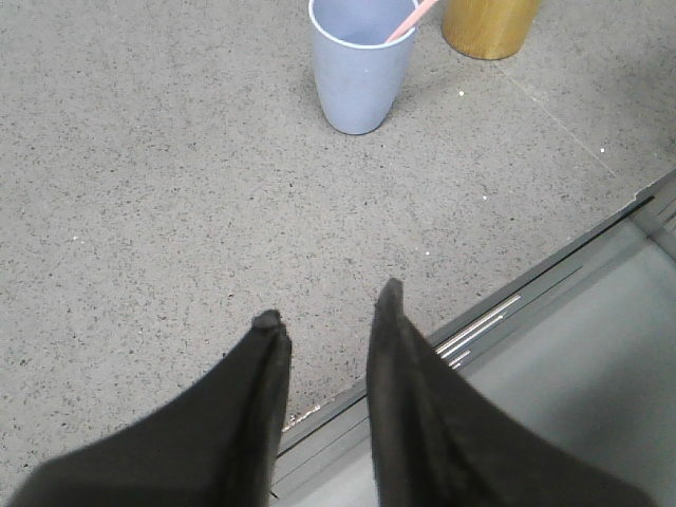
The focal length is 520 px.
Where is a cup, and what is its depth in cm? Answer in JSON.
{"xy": [360, 69], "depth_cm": 36.2}
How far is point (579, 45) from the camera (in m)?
0.509
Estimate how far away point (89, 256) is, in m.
0.380
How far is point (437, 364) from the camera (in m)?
0.094
